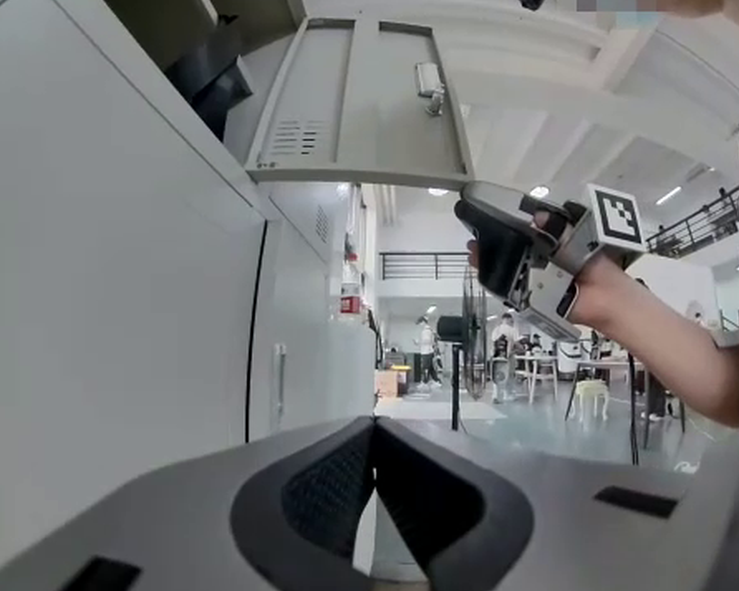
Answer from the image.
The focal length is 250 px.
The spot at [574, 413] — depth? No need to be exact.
244 cm

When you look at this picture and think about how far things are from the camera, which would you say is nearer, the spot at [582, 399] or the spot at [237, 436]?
the spot at [237, 436]

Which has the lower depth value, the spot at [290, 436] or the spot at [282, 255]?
the spot at [290, 436]

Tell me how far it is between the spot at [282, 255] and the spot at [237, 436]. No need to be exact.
22 cm

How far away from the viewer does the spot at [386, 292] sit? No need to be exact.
540 cm

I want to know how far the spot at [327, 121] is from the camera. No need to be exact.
28 cm

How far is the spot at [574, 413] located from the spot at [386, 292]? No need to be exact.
398 cm

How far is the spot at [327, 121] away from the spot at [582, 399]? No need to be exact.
358 cm

